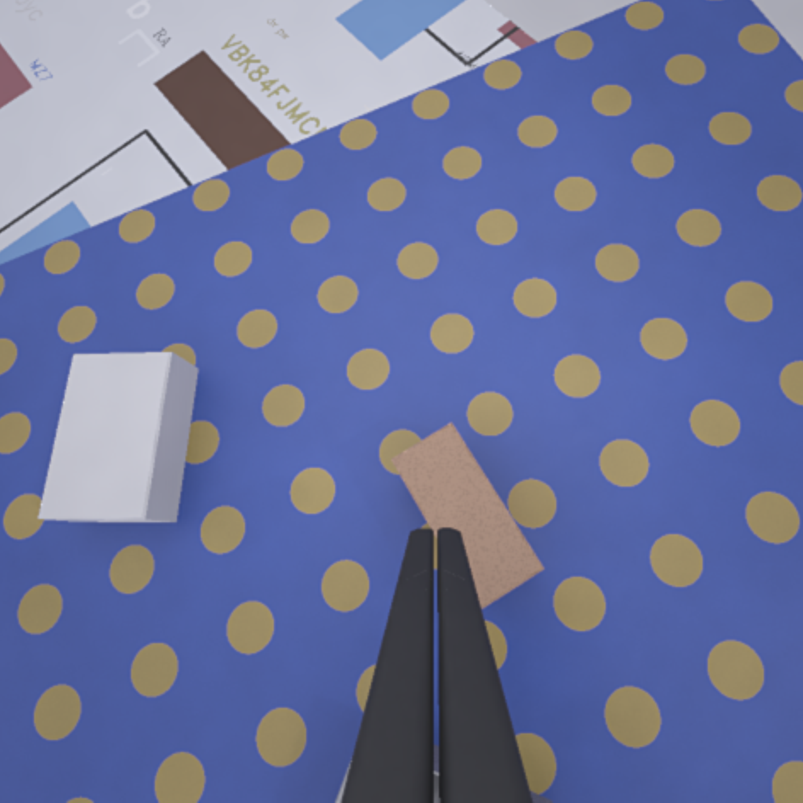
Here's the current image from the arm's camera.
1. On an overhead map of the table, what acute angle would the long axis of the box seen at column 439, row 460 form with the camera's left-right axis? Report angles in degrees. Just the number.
60
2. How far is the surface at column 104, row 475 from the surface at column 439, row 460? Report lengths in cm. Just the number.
11
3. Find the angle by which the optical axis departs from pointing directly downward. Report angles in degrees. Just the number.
18
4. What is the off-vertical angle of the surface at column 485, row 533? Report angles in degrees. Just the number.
90
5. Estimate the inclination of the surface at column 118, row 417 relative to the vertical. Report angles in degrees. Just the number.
90
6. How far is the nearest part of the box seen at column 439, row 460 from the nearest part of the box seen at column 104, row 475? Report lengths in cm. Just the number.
8
